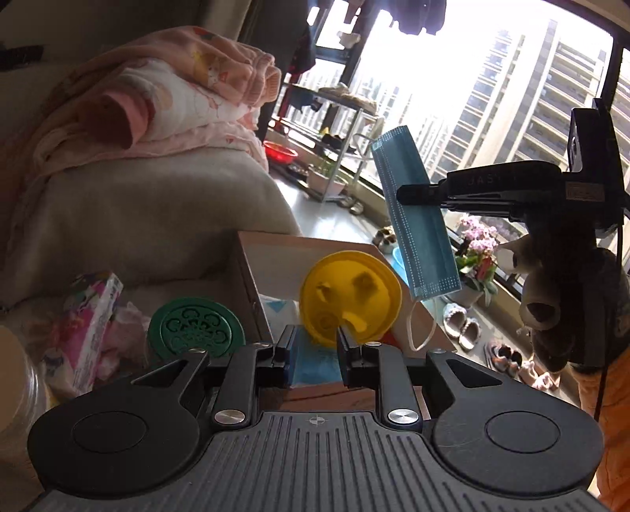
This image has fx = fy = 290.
The camera is separated from the point at (458, 308) by 4.5 feet.
The camera is separated from the point at (498, 57) by 4.9 feet.
The camera is separated from the point at (149, 206) by 0.7 feet.
The camera is separated from the point at (534, 379) by 3.7 feet.
